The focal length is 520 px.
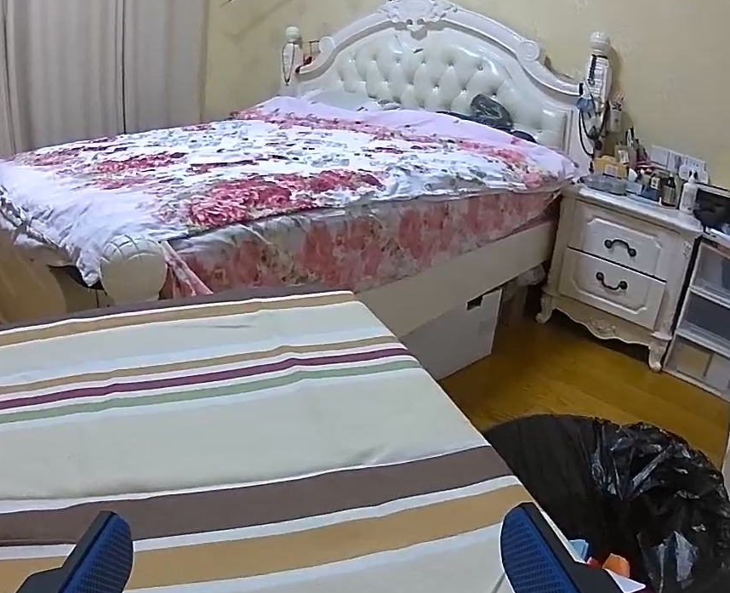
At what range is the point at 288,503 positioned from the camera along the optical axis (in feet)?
0.83

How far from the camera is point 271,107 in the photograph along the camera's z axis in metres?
2.54

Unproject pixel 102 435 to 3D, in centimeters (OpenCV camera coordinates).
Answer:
(-16.5, 8.4, 29.1)

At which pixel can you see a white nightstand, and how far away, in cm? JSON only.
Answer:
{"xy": [624, 259], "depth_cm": 171.4}

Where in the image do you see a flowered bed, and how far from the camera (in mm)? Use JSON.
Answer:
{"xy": [275, 191], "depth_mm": 924}

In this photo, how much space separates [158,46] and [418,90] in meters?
1.65

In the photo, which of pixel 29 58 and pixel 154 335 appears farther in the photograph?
pixel 29 58

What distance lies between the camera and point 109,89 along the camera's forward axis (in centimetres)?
265.4

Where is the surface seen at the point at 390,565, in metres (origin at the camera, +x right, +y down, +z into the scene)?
(0.014, 0.125, 0.221)

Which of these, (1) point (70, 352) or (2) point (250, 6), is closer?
(1) point (70, 352)

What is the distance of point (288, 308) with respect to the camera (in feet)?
1.55

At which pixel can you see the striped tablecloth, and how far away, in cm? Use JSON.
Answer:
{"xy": [53, 453], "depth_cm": 26.9}

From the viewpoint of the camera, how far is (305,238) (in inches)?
35.93

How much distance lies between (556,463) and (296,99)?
250.6 centimetres

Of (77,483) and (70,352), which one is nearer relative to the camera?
(77,483)

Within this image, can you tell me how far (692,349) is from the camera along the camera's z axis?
5.407ft

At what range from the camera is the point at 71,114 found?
2526 mm

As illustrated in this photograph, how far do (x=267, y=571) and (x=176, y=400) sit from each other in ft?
0.51

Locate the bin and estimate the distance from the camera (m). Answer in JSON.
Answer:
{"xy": [658, 478], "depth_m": 0.408}

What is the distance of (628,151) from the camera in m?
1.89

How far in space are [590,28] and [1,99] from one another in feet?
9.39
